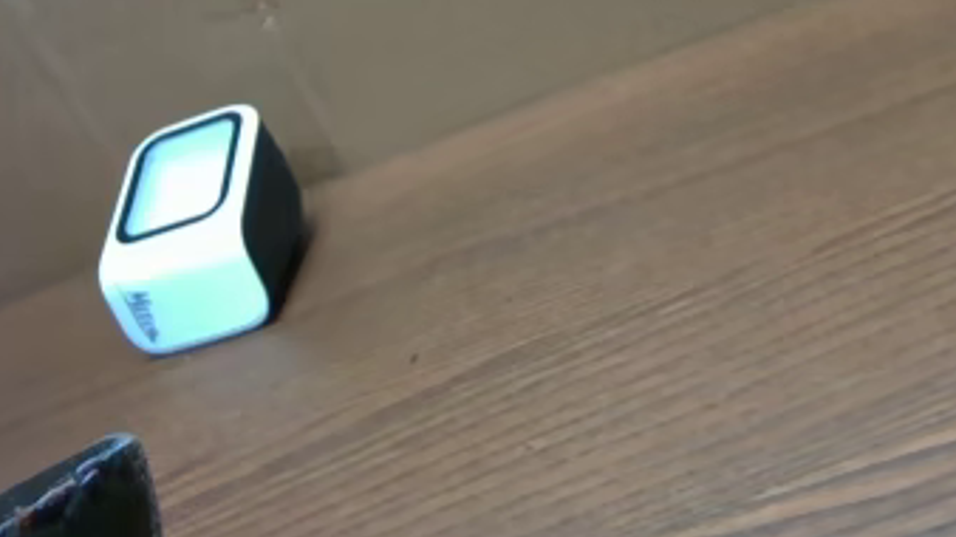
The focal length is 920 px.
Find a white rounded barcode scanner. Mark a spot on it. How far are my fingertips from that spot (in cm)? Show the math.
Where the fingertips would meet: at (592, 488), depth: about 9.5 cm
White rounded barcode scanner: at (202, 252), depth: about 48.9 cm
Forward = object depth - fingertip depth = 48.9 - 9.5 = 39.4 cm
Right of the fingertips: about -20.9 cm
Down from the fingertips: about 1.9 cm
Distance = sqrt(forward^2 + right^2 + down^2) = sqrt(39.4^2 + (-20.9)^2 + 1.9^2) = 44.6 cm
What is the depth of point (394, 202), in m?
0.588
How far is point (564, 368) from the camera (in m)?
0.394
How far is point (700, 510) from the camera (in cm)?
30.9
